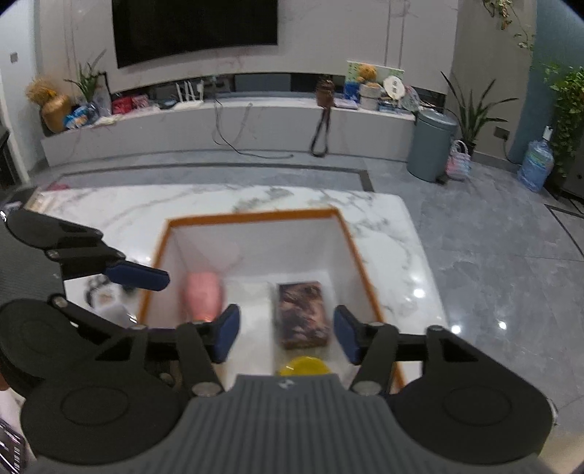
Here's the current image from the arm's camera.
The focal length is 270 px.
What is the distance between the camera and the point at [258, 289]? Report lengths in feet. Tell me briefly.
Looks like 1.1 feet.
How long would a straight line from the point at [187, 106] to the point at [418, 182] be? Report lengths in feet. Tell me briefly.
5.0 feet
Is the point at [179, 337] more remote from the camera than the point at [121, 190]? Answer yes or no.
no
How much distance separates the camera from the point at [122, 160]? Report lengths in feet. Answer in a sentence.
The depth is 5.6 feet.
Less than 9 feet from the camera: is that where the point at [418, 182] is? Answer yes or no.
yes
What's the 3D distance the point at [258, 289] to the point at [121, 190]? Report lengths in feet. Answer in a sentence.
It's about 1.6 feet.
